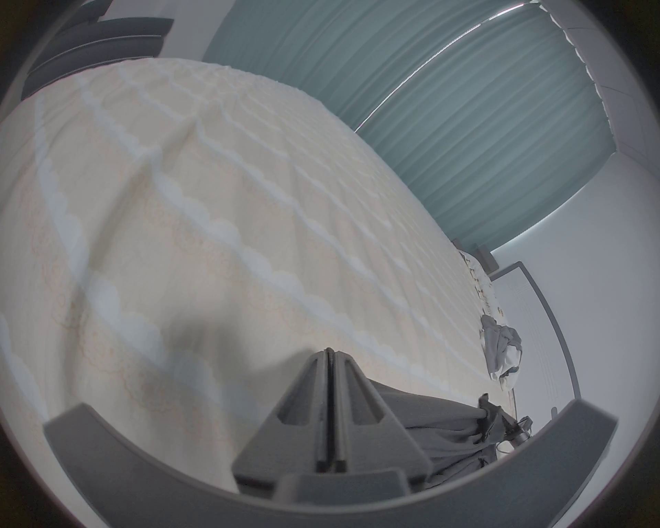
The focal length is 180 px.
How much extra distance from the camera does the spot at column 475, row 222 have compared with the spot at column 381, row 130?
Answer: 9.9 inches
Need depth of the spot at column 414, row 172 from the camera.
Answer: 48.2 inches
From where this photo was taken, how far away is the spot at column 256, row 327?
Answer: 3.8 inches
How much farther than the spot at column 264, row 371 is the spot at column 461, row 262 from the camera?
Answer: 36.6 inches
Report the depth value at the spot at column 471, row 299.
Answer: 26.2 inches
